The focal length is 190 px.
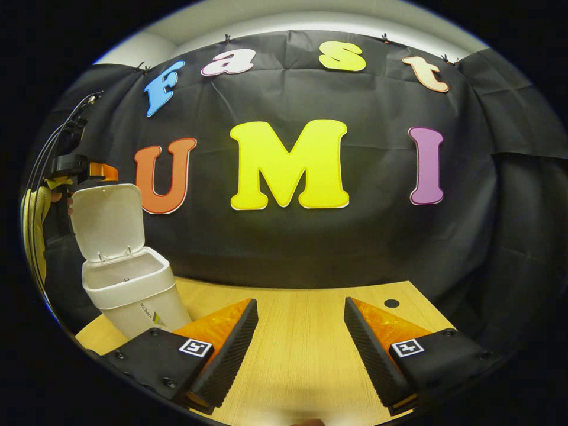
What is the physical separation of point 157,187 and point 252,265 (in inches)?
20.95

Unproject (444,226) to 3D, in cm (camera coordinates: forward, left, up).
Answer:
(53.7, -62.2, -5.7)

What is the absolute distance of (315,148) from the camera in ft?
1.837

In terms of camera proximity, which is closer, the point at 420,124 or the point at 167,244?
the point at 420,124

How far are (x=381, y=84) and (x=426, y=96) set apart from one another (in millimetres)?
221

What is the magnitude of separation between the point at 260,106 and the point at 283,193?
37.6 centimetres

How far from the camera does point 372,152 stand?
1.753 ft

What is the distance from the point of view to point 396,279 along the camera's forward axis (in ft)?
2.032

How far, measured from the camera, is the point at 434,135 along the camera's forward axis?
478 millimetres

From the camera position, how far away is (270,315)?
0.518 metres

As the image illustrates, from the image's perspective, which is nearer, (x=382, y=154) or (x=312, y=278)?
(x=382, y=154)

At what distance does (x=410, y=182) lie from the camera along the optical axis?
1.727ft

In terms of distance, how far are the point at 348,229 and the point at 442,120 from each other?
66.0cm

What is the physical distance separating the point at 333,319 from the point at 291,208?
1.397 ft

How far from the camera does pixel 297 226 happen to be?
1.985 feet

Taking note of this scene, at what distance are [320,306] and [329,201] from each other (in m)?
0.404

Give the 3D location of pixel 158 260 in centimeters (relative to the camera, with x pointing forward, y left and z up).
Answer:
(37.3, 31.3, -12.7)

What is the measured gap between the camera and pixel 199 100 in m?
0.591

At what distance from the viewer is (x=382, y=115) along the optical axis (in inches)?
20.22

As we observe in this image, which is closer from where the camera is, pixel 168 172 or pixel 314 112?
pixel 314 112

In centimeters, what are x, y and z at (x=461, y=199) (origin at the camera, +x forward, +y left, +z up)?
(50.0, -70.3, 7.0)
